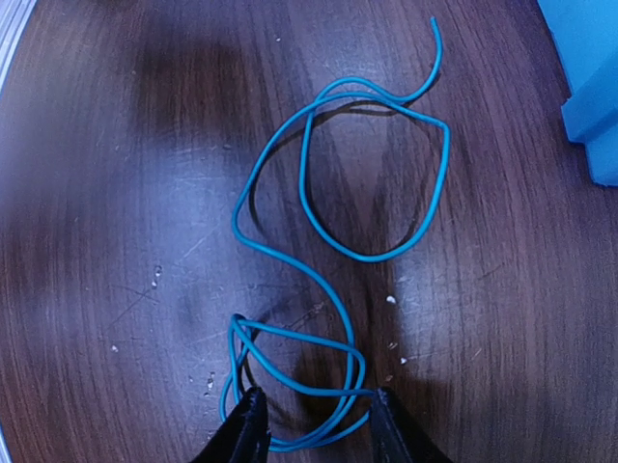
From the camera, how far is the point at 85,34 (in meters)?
0.156

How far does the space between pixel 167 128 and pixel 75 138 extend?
0.066 meters

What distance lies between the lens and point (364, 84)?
11.8cm

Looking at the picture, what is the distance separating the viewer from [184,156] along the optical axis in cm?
12.6

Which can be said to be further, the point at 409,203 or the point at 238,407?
the point at 409,203

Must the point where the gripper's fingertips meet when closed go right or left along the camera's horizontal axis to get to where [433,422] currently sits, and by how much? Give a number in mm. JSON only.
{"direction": "right", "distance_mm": 41}

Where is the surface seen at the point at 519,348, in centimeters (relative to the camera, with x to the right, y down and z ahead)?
(7.4, 4.3, 9.7)

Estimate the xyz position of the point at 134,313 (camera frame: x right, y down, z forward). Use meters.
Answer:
(-0.075, 0.036, 0.121)

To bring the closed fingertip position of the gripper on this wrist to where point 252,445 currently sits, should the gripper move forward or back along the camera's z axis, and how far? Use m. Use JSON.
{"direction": "back", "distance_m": 0.019}

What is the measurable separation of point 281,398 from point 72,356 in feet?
0.360

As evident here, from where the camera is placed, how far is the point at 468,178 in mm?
108

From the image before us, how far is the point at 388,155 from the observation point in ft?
0.372

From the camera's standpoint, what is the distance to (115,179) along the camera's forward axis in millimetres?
131

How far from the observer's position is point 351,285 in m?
0.109

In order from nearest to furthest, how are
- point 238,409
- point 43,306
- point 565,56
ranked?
point 238,409, point 565,56, point 43,306

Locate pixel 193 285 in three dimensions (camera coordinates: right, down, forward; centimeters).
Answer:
(-4.6, 2.2, 11.8)

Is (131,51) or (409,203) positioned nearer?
(409,203)

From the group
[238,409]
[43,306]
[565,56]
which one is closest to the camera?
[238,409]

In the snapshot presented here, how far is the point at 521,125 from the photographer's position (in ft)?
0.350

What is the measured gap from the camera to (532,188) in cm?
10.3

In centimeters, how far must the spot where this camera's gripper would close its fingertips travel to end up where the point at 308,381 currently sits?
1.5

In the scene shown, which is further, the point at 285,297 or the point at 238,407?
the point at 285,297

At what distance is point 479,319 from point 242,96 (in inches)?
4.91

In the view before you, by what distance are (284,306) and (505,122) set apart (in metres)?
0.109

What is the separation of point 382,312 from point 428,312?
0.016m

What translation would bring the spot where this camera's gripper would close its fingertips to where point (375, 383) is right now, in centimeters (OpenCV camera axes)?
(2.0, -0.1, 1.1)

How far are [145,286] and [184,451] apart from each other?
0.073 m
